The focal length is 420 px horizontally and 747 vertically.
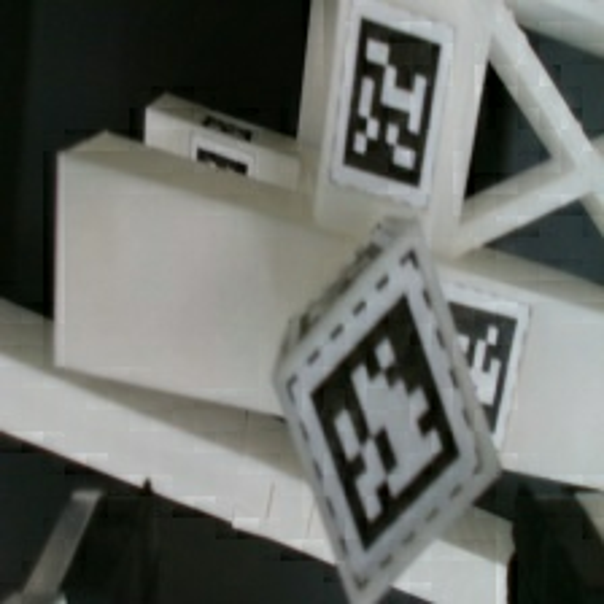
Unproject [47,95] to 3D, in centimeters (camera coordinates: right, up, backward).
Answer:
(-11.6, 5.1, -19.1)

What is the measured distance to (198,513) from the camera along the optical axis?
0.23 meters

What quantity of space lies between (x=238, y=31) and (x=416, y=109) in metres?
0.11

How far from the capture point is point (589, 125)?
20.9cm

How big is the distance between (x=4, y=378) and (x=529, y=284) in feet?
0.65

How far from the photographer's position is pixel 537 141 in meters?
0.21

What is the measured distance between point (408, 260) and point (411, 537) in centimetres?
2.8

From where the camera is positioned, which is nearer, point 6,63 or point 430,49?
point 430,49

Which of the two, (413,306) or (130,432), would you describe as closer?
(413,306)

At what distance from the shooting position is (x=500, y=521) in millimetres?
239

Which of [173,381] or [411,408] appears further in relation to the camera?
[173,381]

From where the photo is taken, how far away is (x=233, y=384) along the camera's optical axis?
109mm

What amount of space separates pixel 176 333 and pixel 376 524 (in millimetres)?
56

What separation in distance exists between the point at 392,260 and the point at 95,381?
0.16 meters

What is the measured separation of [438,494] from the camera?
0.246 ft

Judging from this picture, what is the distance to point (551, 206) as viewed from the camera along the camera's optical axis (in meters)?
0.12

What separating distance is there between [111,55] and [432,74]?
0.487 ft

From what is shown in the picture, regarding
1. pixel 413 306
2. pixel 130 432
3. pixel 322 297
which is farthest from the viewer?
pixel 130 432

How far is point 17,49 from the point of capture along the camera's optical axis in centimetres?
18.6

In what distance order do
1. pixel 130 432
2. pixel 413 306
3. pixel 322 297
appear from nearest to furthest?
1. pixel 413 306
2. pixel 322 297
3. pixel 130 432

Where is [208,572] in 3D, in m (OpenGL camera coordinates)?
(-0.054, -0.086, -0.237)

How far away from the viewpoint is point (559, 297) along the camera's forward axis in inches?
4.55

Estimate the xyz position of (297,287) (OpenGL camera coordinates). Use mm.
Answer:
(-2, 1, -106)
